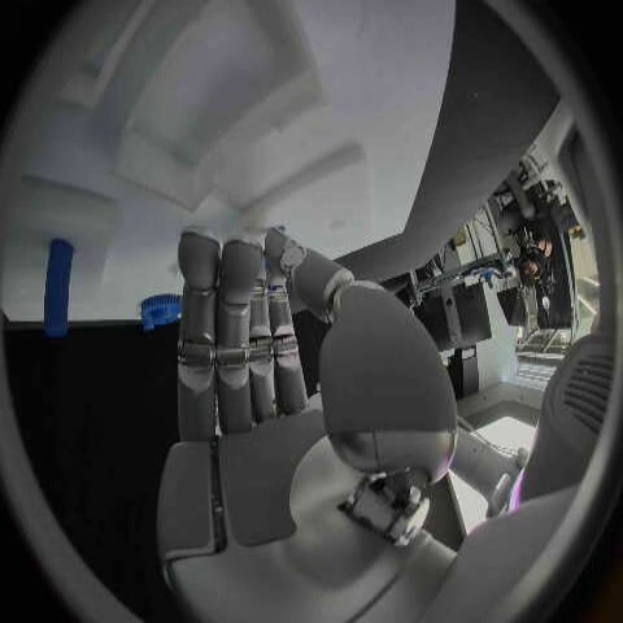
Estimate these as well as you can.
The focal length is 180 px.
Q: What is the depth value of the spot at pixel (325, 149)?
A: ~8.0 cm.
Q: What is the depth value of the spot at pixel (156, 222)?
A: ~8.2 cm.
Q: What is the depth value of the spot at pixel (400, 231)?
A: ~21.5 cm.
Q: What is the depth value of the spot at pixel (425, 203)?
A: ~16.2 cm.
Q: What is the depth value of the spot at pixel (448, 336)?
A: ~91.7 cm.
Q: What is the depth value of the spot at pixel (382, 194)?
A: ~12.8 cm.
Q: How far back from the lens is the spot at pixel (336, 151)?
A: ~8.3 cm.
